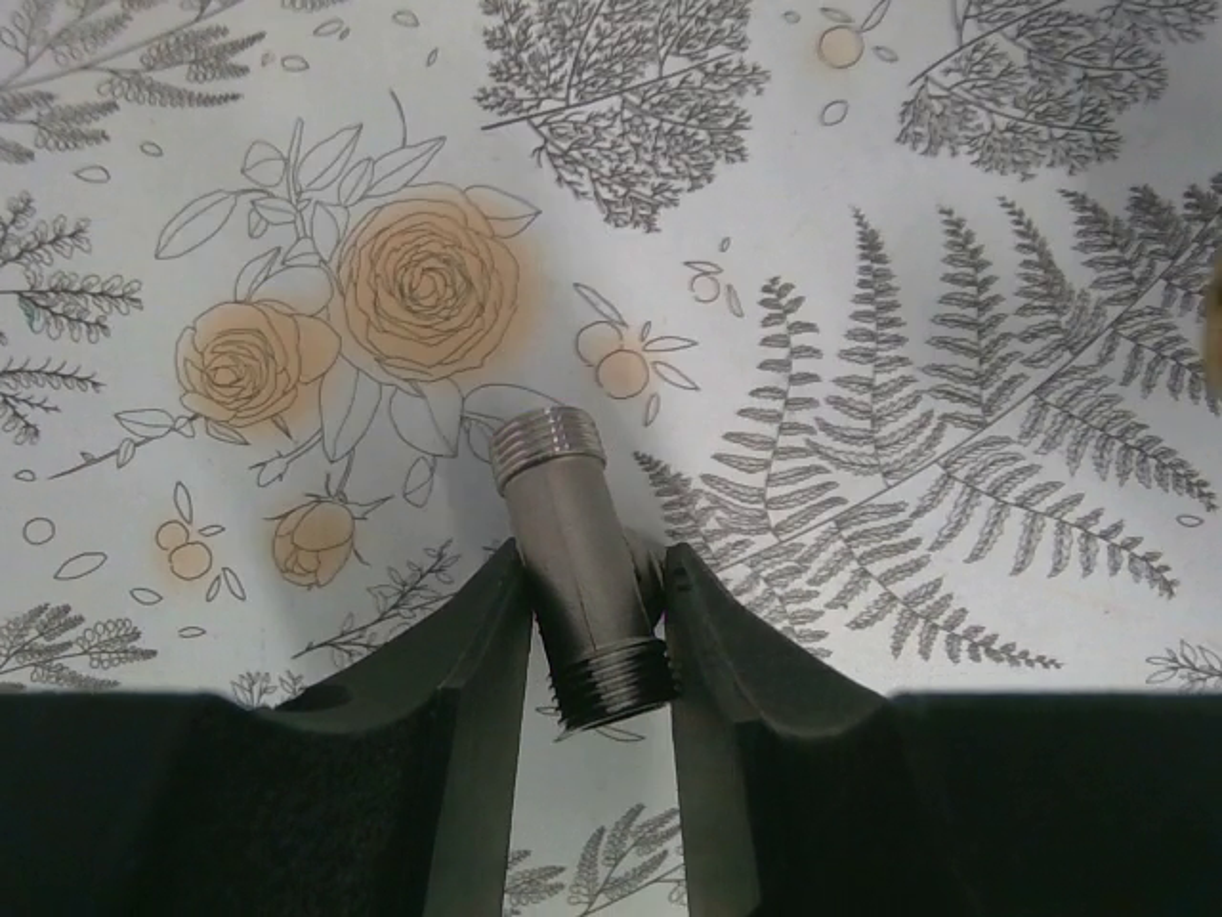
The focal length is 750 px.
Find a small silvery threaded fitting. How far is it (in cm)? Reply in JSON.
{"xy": [608, 663], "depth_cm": 12.9}
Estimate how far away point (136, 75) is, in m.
0.151
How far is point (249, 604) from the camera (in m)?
0.152
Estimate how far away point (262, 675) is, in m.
0.152
